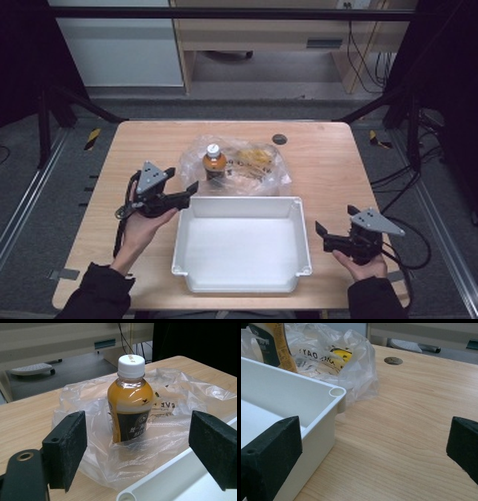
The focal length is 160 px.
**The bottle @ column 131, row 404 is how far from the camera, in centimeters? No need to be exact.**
18 cm

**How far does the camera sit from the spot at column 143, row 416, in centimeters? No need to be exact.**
20 cm

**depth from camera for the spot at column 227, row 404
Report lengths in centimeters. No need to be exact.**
28 cm

